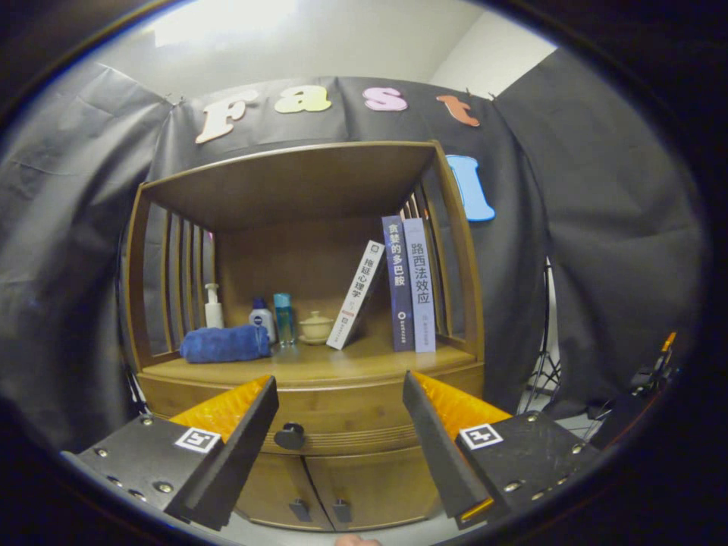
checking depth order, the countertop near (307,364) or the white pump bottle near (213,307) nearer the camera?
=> the countertop
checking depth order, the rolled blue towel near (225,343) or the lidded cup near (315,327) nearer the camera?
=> the rolled blue towel
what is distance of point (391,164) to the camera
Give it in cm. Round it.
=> 45 cm
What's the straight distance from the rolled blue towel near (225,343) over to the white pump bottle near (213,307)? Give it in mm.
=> 216 mm
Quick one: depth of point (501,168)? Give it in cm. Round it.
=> 90 cm
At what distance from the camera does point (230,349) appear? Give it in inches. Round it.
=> 16 in
